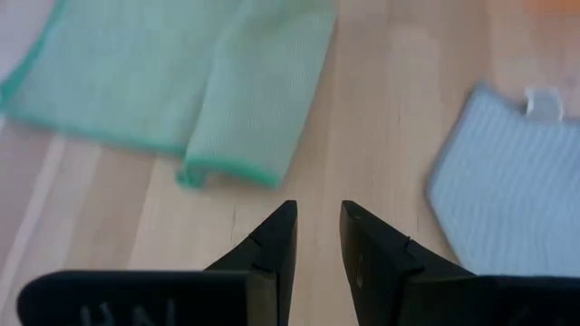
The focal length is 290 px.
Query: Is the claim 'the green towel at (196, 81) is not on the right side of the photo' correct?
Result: yes
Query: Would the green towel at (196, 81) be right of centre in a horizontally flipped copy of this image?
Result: yes
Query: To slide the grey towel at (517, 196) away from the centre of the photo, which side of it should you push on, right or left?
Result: left
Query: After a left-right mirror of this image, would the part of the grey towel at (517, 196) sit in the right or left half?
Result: left
